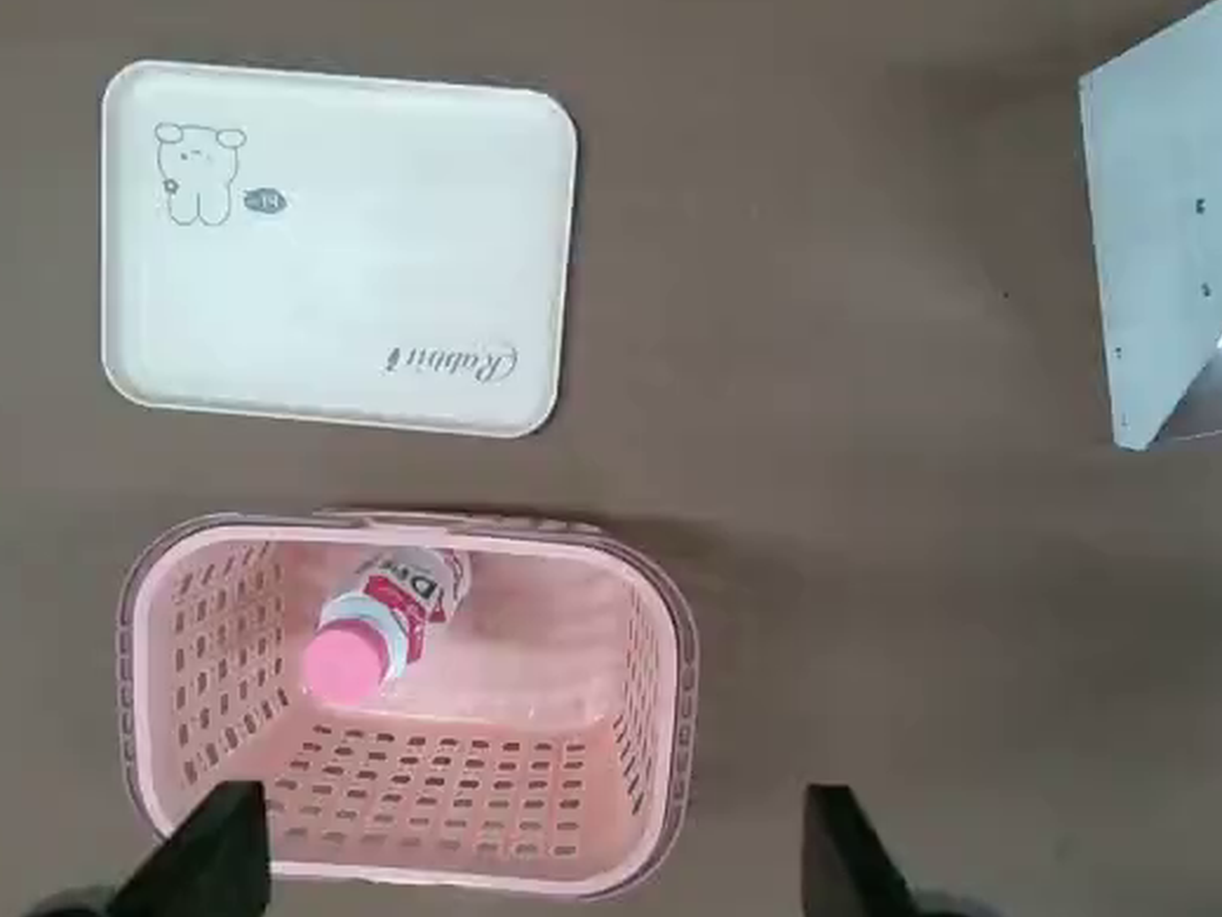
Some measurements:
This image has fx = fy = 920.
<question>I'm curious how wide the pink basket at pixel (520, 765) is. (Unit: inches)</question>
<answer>That'd be about 8.0 inches.</answer>
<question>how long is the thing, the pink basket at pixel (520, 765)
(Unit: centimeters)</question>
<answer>Maybe 29.8 centimeters.</answer>
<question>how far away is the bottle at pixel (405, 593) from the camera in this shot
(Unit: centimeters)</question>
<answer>The bottle at pixel (405, 593) sits about 49.5 centimeters away.</answer>
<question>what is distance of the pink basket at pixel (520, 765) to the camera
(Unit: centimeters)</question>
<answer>Its depth is about 61.6 centimeters.</answer>
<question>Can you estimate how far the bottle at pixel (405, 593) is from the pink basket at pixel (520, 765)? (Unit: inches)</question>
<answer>About 7.3 inches.</answer>
